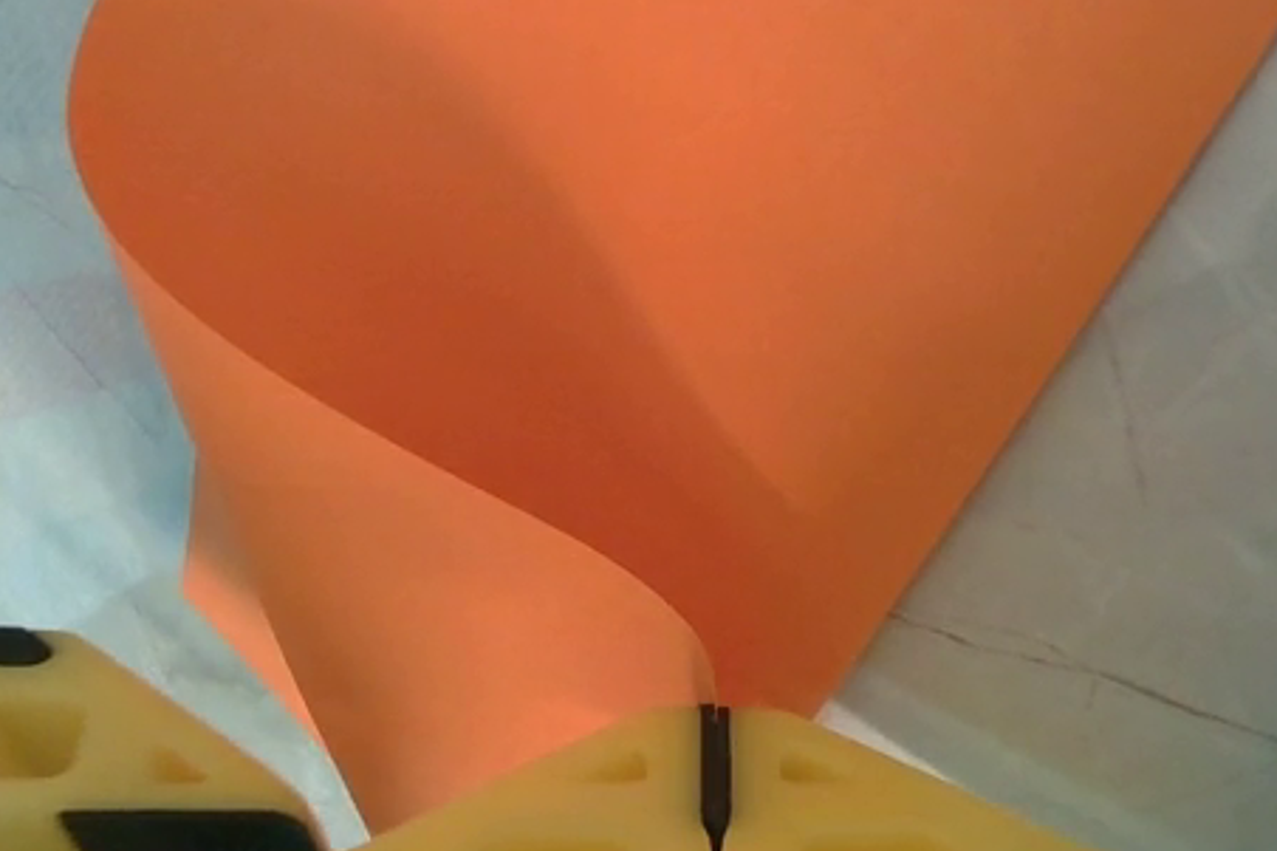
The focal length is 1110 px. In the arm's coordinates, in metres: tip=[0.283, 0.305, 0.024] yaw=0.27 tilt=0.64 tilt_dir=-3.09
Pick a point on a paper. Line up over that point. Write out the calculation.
Paper: pixel (744, 97)
Spot straight below the gripper: (788, 708)
Error right in the image ≈ -0.004 m
Error up in the image ≈ 0.054 m
Image right, in the arm's axes = (cos(yaw), sin(yaw)) = (cos(0.27), sin(0.27)) = (0.964, 0.267)
Image up, in the arm's axes = (-sin(yaw), cos(yaw)) = (-0.267, 0.964)
Move = error right · image right + error up · image up = -0.004 · (0.964, 0.267) + 0.054 · (-0.267, 0.964) = (-0.018, 0.051) m
Goal = tip + move = (0.283, 0.305) + (-0.018, 0.051) = (0.265, 0.356) m
Distance to move = √((-0.018)² + 0.051²) = 0.054 m
Already lined up (within 0.02 m)? 0.054 ≥ 0.02, so no
